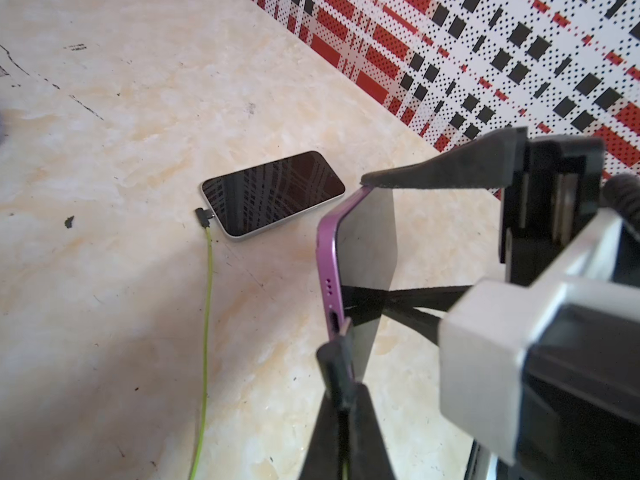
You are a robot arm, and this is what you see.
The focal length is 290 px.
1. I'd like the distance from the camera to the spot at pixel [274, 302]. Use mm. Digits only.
265
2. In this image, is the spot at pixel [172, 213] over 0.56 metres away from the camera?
no
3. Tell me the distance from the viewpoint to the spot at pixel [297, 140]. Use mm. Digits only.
380
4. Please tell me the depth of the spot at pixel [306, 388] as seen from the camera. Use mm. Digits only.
238
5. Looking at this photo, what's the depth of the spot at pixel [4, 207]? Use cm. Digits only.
24.6
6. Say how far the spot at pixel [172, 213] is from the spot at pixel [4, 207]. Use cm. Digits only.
11.4
